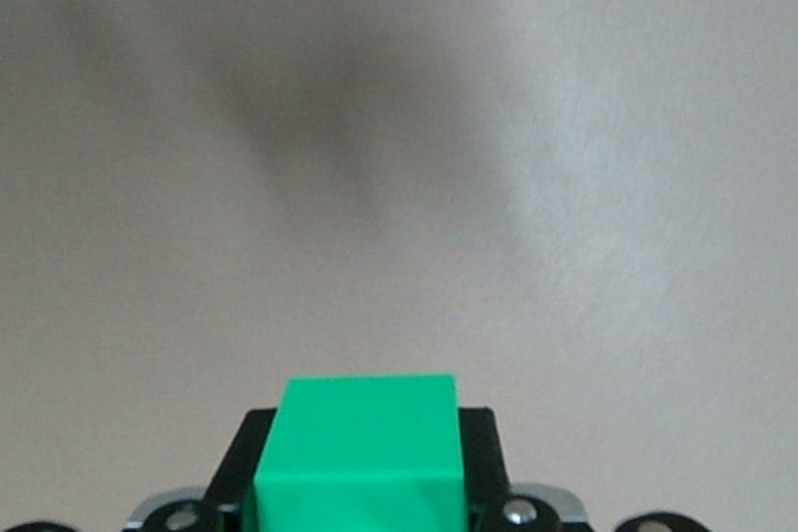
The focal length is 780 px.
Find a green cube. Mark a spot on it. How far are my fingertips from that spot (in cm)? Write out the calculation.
Where the fingertips would meet: pixel (370, 448), depth ≈ 16.4 cm
Green cube: pixel (361, 475), depth ≈ 12.2 cm
Forward = object depth - fingertip depth = 12.2 - 16.4 = -4.2 cm
Right of the fingertips ≈ 0.1 cm
Down from the fingertips ≈ -1.1 cm
Total distance = sqrt(forward^2 + right^2 + down^2) = sqrt((-4.2)^2 + 0.1^2 + (-1.1)^2) = 4.3 cm
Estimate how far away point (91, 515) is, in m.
0.345
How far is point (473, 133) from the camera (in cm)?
31.0
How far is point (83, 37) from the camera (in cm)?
31.3
